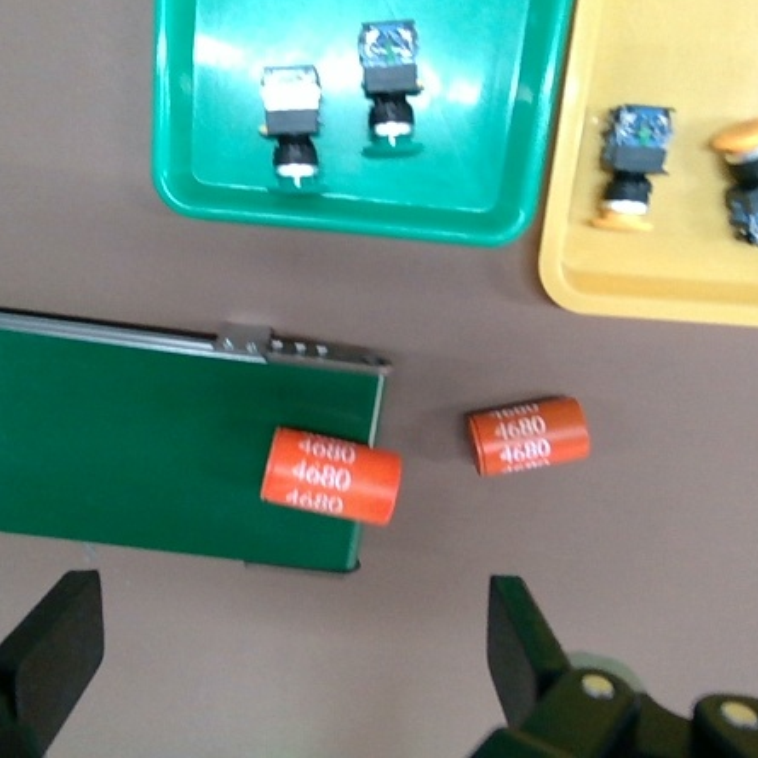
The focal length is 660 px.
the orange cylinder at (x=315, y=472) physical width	4.8 cm
